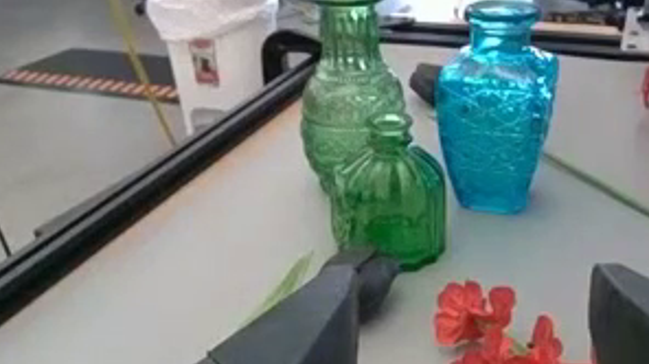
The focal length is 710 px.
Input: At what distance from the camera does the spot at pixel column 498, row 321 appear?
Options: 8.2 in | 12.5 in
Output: 12.5 in
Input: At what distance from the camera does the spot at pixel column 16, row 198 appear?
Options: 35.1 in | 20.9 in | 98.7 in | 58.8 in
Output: 98.7 in
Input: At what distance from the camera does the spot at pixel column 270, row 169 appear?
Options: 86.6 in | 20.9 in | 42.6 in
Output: 20.9 in
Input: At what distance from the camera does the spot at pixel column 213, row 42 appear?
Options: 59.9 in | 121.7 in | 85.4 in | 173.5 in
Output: 85.4 in
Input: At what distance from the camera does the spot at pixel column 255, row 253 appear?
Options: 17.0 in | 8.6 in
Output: 17.0 in
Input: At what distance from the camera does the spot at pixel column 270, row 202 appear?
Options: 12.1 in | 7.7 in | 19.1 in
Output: 19.1 in
